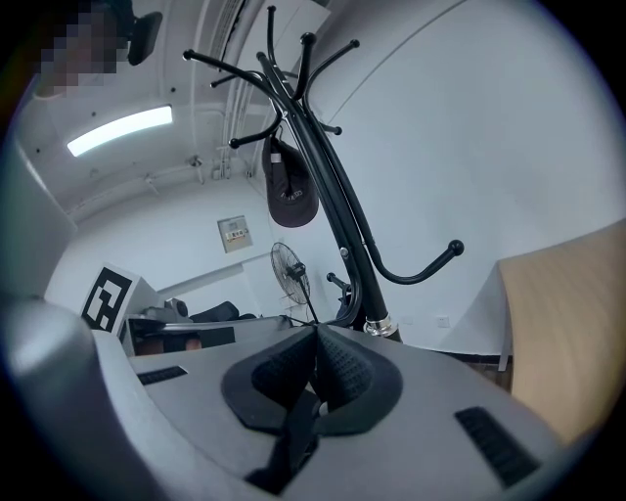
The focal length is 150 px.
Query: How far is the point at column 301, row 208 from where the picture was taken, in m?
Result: Roughly 0.397m from the viewpoint.
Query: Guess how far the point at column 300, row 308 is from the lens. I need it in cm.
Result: It's roughly 264.7cm from the lens.
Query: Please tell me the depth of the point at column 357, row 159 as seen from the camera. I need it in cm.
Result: About 100.6cm.
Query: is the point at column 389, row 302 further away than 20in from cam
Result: yep
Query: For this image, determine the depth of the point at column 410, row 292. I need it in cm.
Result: Approximately 98.9cm.
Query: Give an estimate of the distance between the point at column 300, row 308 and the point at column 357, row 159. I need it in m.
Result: Around 2.469m.
